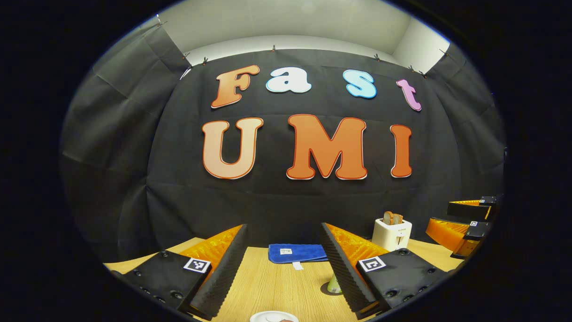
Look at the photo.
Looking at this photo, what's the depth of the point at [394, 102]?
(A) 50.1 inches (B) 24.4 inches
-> (B)
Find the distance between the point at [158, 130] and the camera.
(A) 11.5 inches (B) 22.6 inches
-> (B)
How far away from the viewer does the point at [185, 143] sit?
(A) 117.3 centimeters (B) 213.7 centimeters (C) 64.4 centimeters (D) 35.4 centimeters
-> (C)
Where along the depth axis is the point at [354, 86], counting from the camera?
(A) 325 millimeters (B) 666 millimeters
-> (B)
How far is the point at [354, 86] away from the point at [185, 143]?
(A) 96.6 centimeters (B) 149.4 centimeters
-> (A)
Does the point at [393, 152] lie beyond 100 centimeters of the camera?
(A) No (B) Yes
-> (A)
